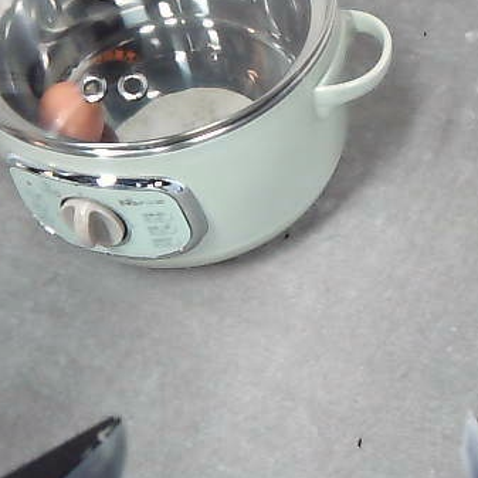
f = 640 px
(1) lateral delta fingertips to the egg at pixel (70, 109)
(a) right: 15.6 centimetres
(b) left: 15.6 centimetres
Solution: (b) left: 15.6 centimetres
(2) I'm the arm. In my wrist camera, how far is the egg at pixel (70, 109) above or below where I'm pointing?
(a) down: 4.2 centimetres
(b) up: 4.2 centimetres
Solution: (b) up: 4.2 centimetres
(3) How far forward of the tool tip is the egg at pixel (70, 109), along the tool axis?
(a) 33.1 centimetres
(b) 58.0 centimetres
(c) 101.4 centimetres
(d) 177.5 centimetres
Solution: (a) 33.1 centimetres
